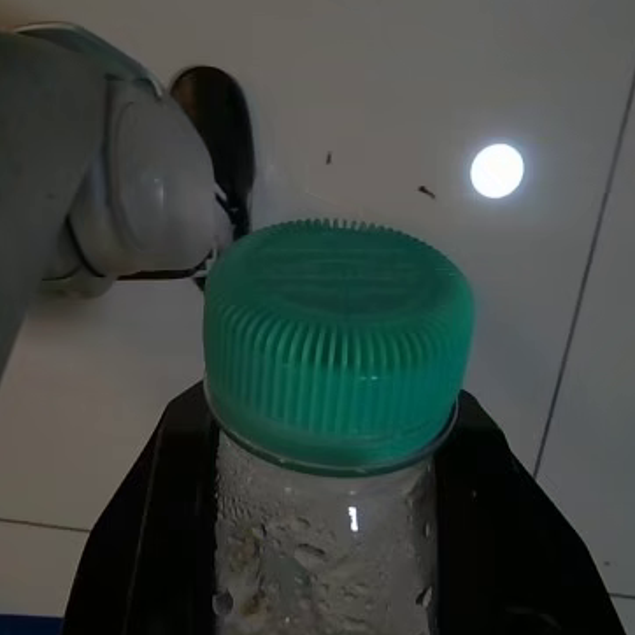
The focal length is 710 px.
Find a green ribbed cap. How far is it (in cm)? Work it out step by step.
Pixel: (341, 325)
Endpoints: (203, 334), (465, 359)
Apparent size = √((465 - 203)² + (359 - 334)²) = 263 px
Real size ≈ 2.7 cm
Distance = focal length × real size / apparent size = 710 × 2.7 / 263 = 7.3 cm
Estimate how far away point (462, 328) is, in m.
0.07
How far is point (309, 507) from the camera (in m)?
0.07
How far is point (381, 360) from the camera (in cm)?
6.6
